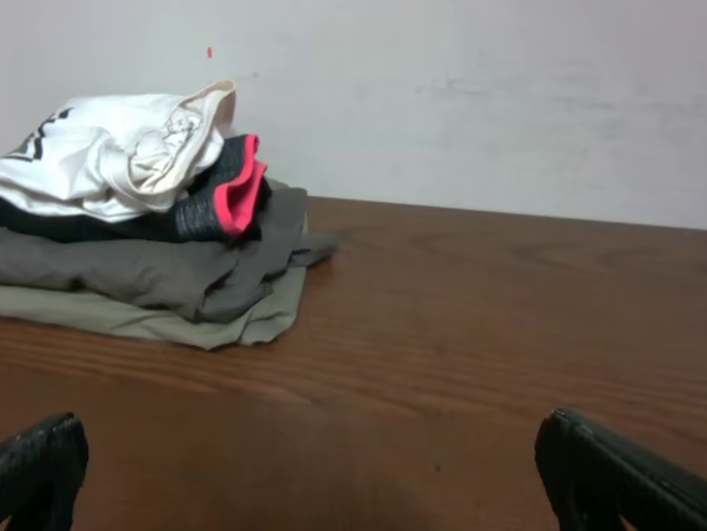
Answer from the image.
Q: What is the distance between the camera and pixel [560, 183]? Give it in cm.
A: around 61.2 centimetres
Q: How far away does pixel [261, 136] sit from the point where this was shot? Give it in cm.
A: around 59.0 centimetres
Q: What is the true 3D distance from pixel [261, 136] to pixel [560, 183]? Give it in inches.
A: around 14.8 inches
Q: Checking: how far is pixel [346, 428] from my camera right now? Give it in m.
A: around 0.309 metres
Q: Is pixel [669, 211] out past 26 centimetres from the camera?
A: yes
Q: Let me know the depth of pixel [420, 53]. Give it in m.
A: around 0.539 metres
